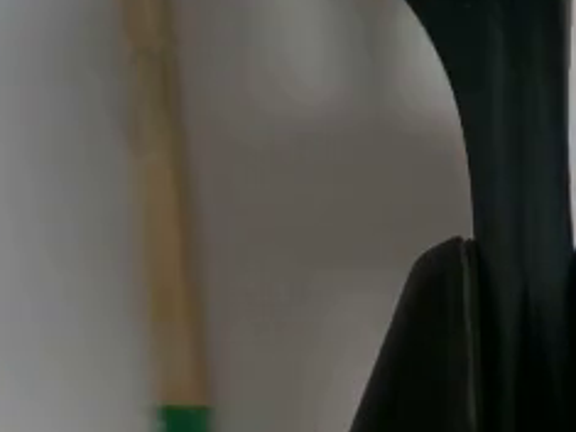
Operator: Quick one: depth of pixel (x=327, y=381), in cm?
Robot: 22.8
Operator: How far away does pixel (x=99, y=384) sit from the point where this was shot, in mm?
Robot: 237
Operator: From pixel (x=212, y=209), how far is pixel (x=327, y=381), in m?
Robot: 0.058
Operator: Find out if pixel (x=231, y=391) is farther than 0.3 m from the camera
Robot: nope
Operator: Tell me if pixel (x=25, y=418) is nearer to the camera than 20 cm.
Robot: nope
